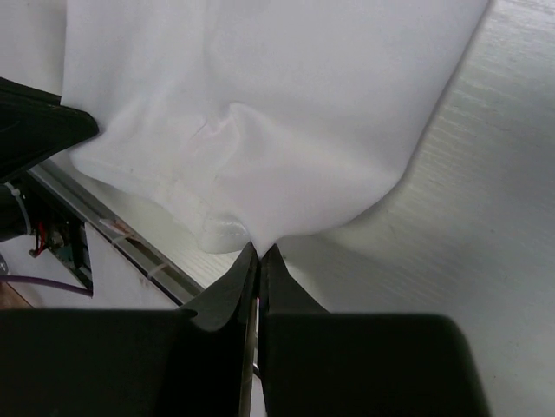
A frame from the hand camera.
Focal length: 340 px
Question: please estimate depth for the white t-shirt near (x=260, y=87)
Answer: Roughly 14.1 centimeters.

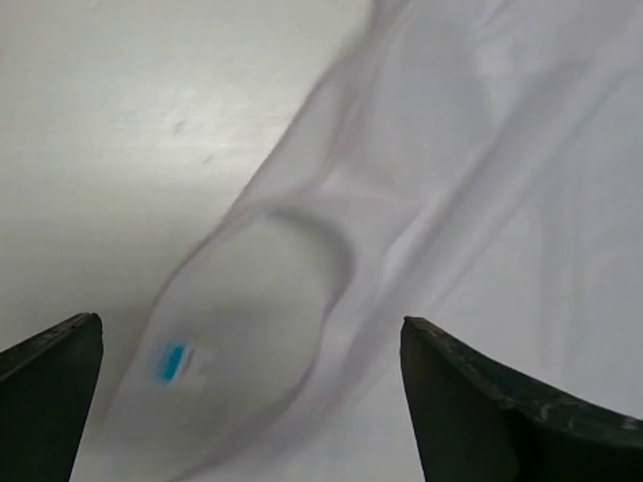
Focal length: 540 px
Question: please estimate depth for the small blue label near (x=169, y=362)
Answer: Roughly 24.6 centimeters.

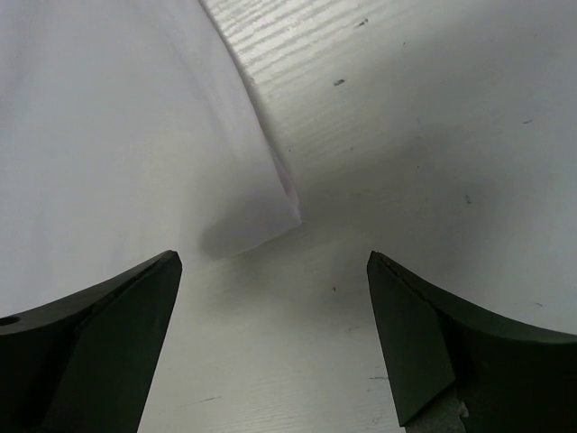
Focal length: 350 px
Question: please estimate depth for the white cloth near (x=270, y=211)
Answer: Roughly 16.7 centimeters.

